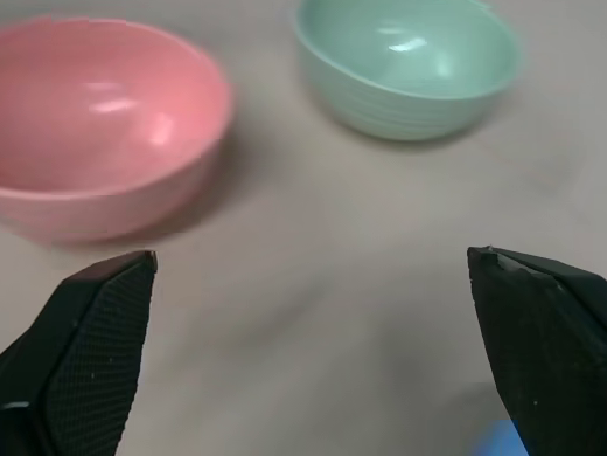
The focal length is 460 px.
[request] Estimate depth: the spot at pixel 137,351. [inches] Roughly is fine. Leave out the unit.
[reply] 3
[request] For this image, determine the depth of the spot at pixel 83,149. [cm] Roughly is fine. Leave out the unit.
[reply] 24
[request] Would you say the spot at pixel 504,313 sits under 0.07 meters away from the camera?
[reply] nope
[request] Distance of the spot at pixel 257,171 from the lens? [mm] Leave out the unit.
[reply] 251
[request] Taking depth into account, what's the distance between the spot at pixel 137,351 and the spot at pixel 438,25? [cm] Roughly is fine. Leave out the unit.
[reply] 30
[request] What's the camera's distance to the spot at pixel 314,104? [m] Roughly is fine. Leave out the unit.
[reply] 0.29
